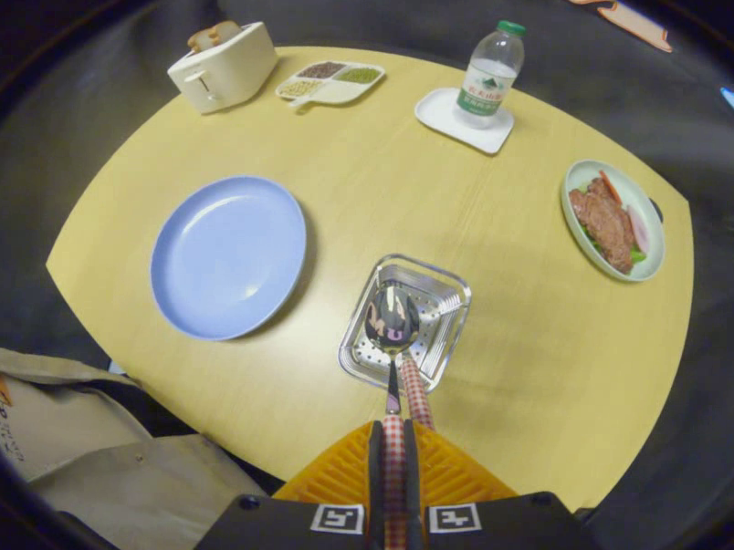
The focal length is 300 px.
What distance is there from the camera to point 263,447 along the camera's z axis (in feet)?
0.939

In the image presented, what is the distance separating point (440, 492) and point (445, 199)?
1.127 feet

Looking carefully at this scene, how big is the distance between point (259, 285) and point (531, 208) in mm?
352

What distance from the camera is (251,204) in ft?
1.143

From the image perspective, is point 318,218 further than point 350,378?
Yes

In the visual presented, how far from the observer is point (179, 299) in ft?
1.054

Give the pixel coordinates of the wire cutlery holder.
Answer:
(445,300)

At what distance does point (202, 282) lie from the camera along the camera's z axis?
1.086 ft

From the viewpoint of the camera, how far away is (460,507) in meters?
0.054

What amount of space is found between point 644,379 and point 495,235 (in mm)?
334

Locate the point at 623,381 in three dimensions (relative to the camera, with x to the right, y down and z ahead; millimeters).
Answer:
(347, 155, 267)

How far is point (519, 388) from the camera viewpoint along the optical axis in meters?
0.283

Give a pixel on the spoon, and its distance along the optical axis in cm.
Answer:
[391, 323], 19.1 cm

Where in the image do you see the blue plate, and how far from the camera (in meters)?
(228,255), 0.337 meters

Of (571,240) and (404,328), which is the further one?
(571,240)

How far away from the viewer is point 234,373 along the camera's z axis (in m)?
0.310

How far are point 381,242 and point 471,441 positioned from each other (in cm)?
28.2

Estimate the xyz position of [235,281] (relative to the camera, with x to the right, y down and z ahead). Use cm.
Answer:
(-15.6, 0.5, 33.0)

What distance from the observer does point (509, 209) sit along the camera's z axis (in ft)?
1.115
